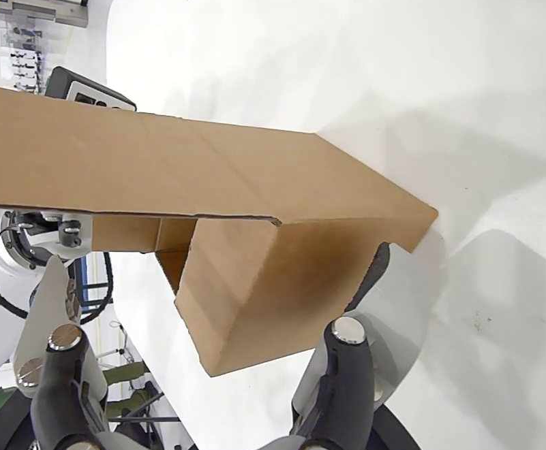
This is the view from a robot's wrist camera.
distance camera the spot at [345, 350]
Its depth is about 7.8 centimeters.
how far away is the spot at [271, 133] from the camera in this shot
Estimated at 15.5 centimeters.
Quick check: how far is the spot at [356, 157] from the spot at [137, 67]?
40.1 centimeters
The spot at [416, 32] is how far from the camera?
Roughly 14.0 centimeters from the viewpoint.
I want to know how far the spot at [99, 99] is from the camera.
About 23.7 centimeters from the camera.
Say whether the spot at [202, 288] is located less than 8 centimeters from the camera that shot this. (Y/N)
N
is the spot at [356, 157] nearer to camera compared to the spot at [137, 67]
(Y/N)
Y
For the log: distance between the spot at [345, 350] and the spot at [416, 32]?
Roughly 12.9 centimeters.
